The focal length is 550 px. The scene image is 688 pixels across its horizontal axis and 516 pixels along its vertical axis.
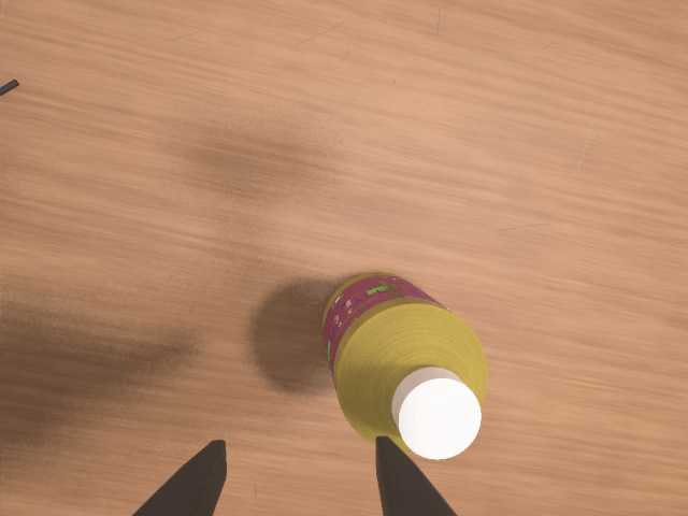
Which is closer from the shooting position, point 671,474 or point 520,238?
point 520,238

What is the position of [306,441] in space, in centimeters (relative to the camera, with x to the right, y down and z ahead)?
(-2.3, 11.2, 33.9)

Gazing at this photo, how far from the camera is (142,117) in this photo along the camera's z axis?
30.8 centimetres

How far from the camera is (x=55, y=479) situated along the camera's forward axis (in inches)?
12.83

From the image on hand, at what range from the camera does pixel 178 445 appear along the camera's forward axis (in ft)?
1.086

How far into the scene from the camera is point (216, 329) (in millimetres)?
325

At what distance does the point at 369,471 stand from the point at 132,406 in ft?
0.486

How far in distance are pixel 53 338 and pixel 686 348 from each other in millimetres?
389

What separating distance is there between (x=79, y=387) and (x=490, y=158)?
27.6cm

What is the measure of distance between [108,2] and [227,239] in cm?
14.2

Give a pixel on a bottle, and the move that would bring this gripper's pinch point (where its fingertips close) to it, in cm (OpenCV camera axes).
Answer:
(404,366), offset (3.6, -1.7, 5.0)

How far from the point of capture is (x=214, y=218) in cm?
31.8

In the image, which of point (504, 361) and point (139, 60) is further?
point (504, 361)

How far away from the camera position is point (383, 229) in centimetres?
32.9

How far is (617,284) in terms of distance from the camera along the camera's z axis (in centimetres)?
34.8

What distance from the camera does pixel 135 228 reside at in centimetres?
31.4

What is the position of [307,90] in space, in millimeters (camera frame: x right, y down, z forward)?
(-20, -95, 315)

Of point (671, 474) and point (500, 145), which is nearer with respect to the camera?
point (500, 145)
